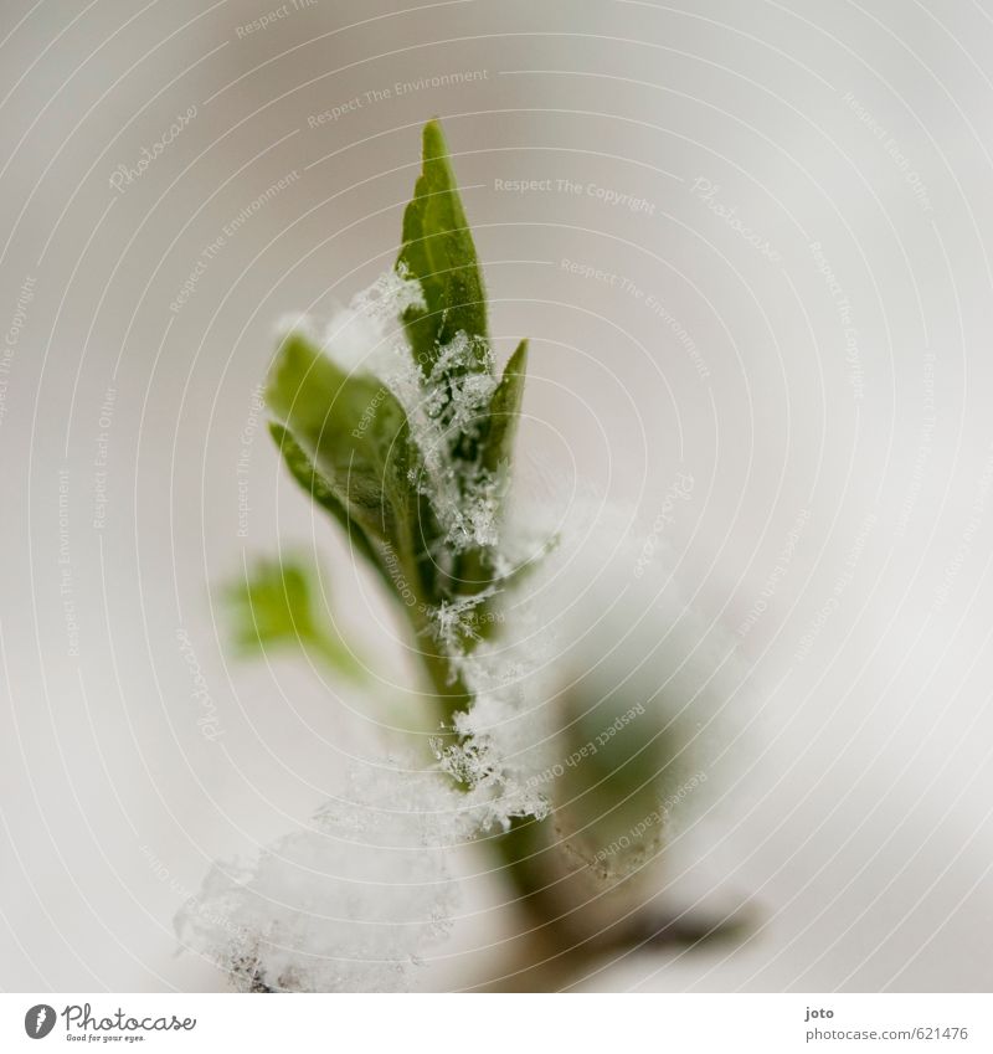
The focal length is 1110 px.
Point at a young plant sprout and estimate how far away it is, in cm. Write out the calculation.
Pixel: (482, 637)
Endpoints: (426, 128), (544, 954)
Span in pixels = √((544 − 426)² + (954 − 128)²) = 834 px
Actual span ≈ 4.0 cm
Depth = focal length × actual span / span in pixels = 1110 × 4.0 / 834 = 5.3 cm
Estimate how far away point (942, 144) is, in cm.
5.5
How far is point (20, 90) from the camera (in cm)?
5.4
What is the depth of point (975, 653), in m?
0.056
